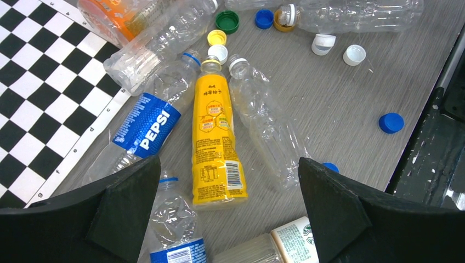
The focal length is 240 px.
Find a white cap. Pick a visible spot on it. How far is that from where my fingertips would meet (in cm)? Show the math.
Where the fingertips would meet: at (227, 161), depth ~ 14.9 cm
White cap: at (354, 57), depth ~ 37.3 cm
Ahead = object depth - fingertip depth = 37.3 - 14.9 = 22.4 cm
Right of the fingertips ~ 19.7 cm
Down from the fingertips ~ -13.7 cm
Straight-line distance = sqrt(ahead**2 + right**2 + down**2) = sqrt(22.4**2 + 19.7**2 + (-13.7)**2) = 32.8 cm
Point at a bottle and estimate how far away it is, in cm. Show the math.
Location: (275, 136)
Edges: (248, 129), (283, 110)
Span in pixels = sqrt((283 - 248)**2 + (129 - 110)**2) = 40 px
True span ~ 5.1 cm
Distance from the camera = focal length * true span / span in pixels = 240 * 5.1 / 40 = 30.6 cm
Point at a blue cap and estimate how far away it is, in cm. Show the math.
Location: (391, 120)
Edges: (387, 114), (395, 132)
Span in pixels = sqrt((395 - 387)**2 + (132 - 114)**2) = 20 px
True span ~ 2.8 cm
Distance from the camera = focal length * true span / span in pixels = 240 * 2.8 / 20 = 33.6 cm
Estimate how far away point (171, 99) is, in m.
0.313
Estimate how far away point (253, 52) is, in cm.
38.9
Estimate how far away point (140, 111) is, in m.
0.300
